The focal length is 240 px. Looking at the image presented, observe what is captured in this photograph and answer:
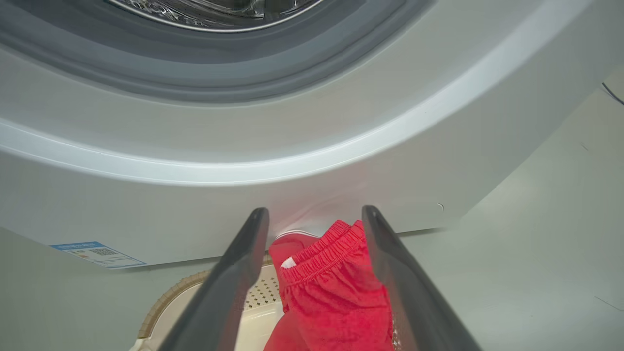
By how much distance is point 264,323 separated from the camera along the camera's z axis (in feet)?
1.034

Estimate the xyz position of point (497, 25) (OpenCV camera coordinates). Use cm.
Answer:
(12.2, -10.6, 14.9)

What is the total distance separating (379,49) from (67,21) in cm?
21.5

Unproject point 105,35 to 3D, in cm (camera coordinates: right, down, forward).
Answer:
(-14.3, -10.5, 15.6)

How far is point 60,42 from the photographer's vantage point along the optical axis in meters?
0.153

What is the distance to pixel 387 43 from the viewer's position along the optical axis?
16.9 centimetres

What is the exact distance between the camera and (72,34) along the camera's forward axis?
0.152 meters

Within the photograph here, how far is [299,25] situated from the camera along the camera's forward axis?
16.2 cm

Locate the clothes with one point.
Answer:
(331, 292)

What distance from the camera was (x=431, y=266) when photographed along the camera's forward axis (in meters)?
0.437

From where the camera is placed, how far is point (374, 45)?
17.0cm

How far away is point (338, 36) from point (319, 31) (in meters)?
0.014

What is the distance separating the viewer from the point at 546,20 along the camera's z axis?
0.458ft
